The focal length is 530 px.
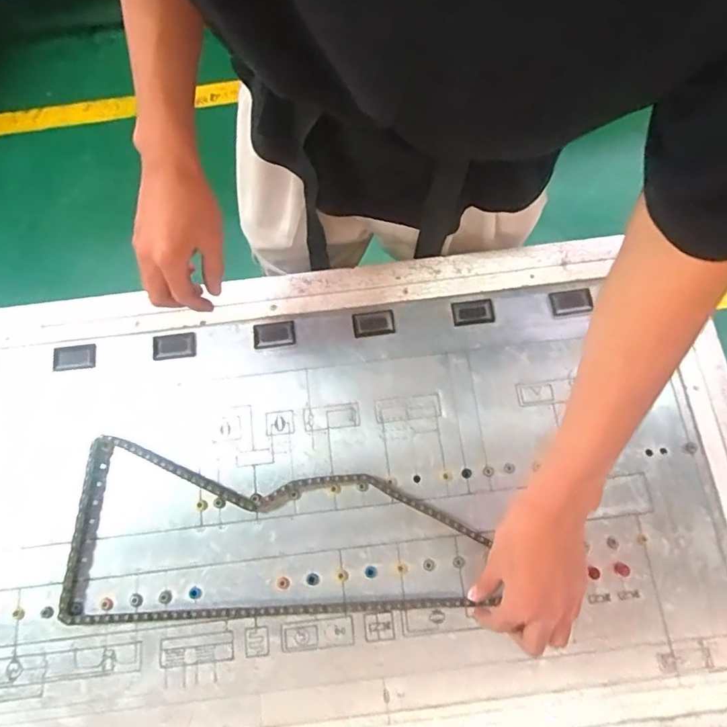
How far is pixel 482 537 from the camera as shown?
0.543 meters

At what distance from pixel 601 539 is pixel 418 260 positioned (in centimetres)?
36.6

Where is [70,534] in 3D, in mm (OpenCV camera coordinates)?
(-310, 181, 562)

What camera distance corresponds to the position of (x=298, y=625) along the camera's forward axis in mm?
533

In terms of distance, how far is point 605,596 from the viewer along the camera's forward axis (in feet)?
1.757

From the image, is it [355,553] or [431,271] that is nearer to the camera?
[355,553]

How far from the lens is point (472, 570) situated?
54.1cm

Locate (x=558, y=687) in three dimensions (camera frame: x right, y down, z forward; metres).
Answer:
(0.186, 0.309, 0.509)

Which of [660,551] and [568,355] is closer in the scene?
[660,551]

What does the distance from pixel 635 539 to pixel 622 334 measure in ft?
0.871

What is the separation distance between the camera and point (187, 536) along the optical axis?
22.06 inches

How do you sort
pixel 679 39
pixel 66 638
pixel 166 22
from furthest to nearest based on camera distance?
pixel 66 638, pixel 166 22, pixel 679 39

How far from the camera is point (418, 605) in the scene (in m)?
0.528

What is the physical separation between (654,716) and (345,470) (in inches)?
14.59

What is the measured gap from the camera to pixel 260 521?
0.562 metres

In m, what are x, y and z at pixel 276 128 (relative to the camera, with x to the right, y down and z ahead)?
(-0.085, -0.230, 0.518)

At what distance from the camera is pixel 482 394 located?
602 millimetres

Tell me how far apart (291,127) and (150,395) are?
12.92 inches

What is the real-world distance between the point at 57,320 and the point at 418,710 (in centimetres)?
57.8

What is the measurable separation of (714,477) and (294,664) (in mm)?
478

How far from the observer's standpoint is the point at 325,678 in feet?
1.701

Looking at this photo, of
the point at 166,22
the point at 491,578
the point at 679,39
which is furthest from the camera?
the point at 491,578

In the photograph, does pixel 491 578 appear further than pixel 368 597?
No
